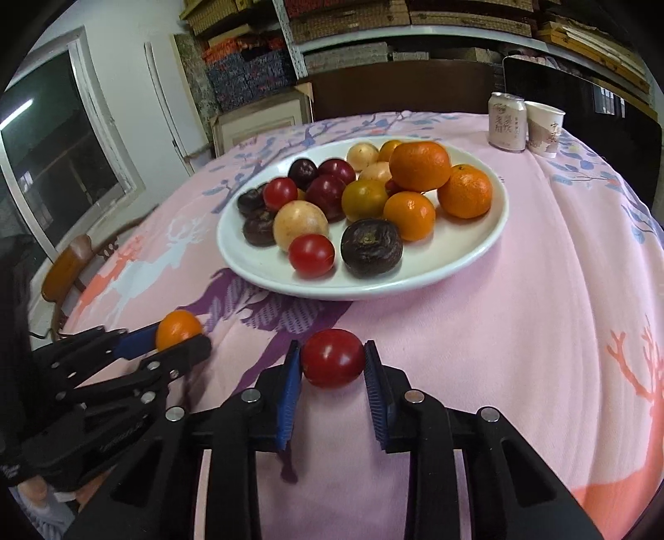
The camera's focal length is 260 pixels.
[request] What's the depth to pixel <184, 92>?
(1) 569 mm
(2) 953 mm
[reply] 2
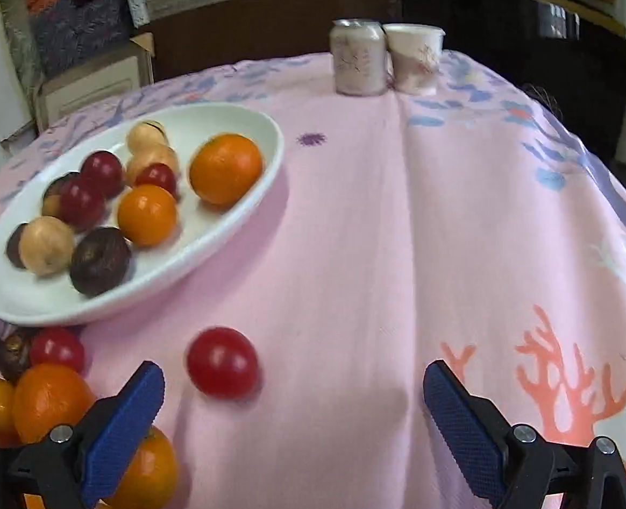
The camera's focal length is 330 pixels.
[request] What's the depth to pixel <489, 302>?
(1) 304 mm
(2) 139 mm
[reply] 2
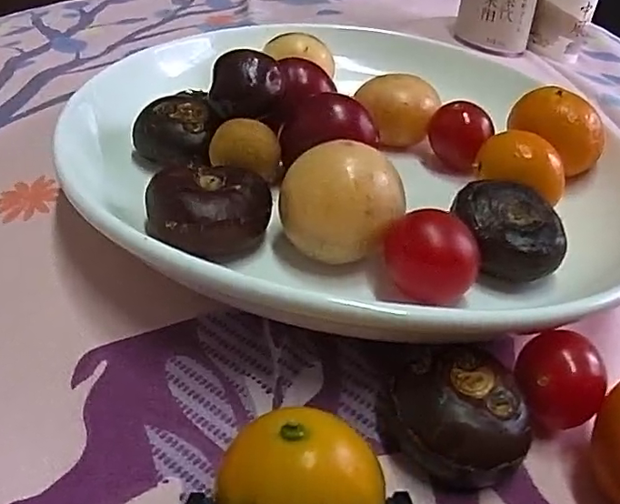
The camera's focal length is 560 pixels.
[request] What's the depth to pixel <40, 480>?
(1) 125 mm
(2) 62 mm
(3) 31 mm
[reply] 1
